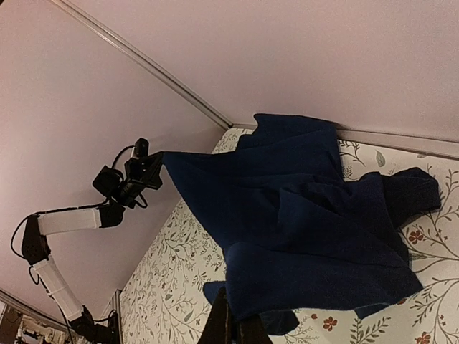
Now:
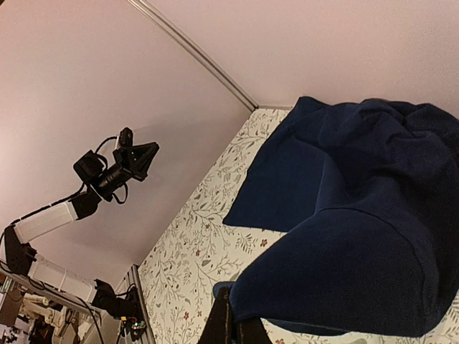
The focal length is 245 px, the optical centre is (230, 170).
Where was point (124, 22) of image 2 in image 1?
[86, 50]
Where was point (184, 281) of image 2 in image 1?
[151, 313]
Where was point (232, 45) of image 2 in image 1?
[189, 65]
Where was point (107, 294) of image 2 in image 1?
[85, 321]
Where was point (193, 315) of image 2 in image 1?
out of view
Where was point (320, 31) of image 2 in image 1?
[259, 41]
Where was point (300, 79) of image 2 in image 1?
[259, 96]
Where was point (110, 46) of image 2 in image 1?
[74, 77]
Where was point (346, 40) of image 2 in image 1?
[289, 48]
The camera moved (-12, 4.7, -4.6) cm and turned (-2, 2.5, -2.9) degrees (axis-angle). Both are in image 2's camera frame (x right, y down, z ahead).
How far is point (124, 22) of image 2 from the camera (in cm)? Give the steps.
In image 1: (86, 50)
Lens distortion: too large to triangulate
Estimated depth ~ 61.5 cm
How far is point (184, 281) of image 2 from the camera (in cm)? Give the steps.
In image 1: (151, 313)
Lens distortion: too large to triangulate
Estimated depth ~ 55.9 cm
